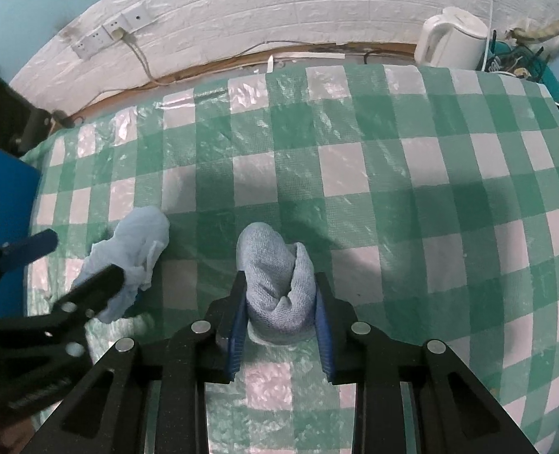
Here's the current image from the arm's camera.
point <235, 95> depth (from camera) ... 17.4 cm
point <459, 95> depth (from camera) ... 14.4 cm
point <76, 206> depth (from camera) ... 19.4 cm
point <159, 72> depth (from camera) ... 69.3 cm
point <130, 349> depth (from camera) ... 6.3 cm
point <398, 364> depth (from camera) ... 6.3 cm
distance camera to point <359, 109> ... 16.0 cm
